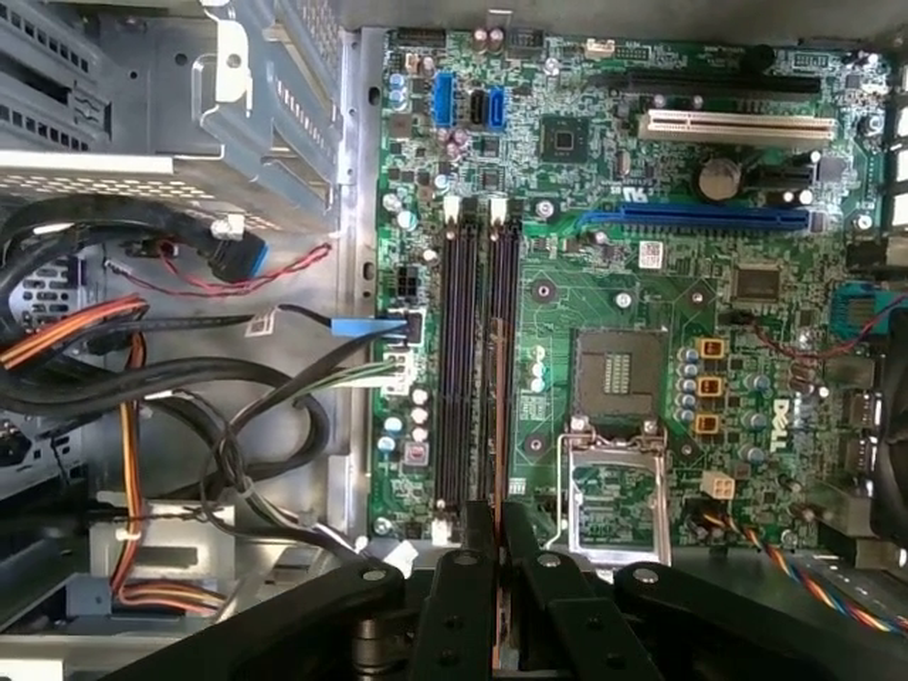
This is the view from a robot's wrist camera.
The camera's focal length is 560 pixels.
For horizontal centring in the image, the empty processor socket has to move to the left.
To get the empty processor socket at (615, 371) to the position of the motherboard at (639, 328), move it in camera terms 1.2 centimetres right, 2.1 centimetres up and 0.0 centimetres back.
